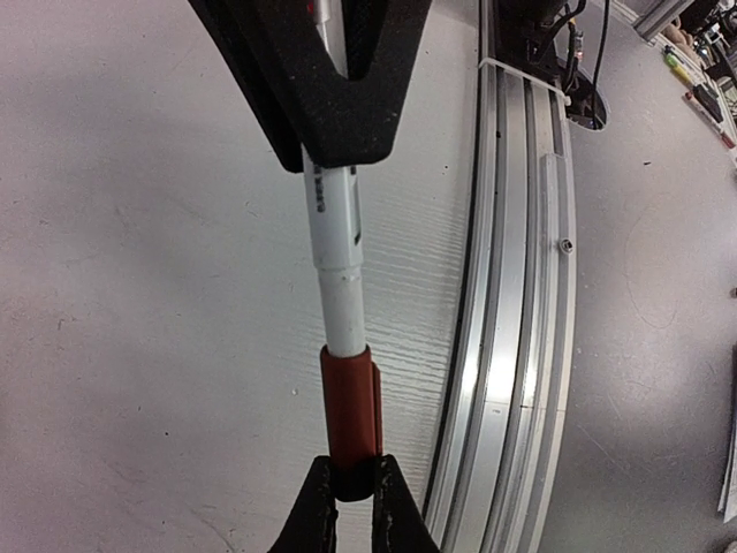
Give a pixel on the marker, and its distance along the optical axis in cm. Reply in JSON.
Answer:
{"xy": [334, 242], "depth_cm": 7.3}

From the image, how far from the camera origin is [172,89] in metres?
0.25

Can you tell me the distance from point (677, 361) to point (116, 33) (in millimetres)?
591

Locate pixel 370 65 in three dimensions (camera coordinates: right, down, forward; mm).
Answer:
(2, -36, 63)

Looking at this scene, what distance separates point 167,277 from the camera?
218 mm

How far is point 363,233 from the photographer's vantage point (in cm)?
25.3

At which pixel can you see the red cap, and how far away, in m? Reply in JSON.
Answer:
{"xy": [350, 421], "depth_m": 0.081}

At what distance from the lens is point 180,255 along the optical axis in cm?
22.3

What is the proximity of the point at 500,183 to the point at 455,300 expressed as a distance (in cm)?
10.1

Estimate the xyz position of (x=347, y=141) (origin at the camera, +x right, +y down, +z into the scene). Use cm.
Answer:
(-0.2, -2.2, 6.5)

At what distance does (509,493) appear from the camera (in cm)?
21.8

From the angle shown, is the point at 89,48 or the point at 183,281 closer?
the point at 183,281

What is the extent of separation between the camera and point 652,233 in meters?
0.31

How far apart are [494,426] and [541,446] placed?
42 mm

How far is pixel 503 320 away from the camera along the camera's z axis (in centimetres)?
25.0

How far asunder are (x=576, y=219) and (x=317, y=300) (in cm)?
22.0

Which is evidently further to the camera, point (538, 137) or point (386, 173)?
point (538, 137)

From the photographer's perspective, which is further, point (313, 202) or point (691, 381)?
point (691, 381)

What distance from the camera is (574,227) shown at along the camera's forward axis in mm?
283
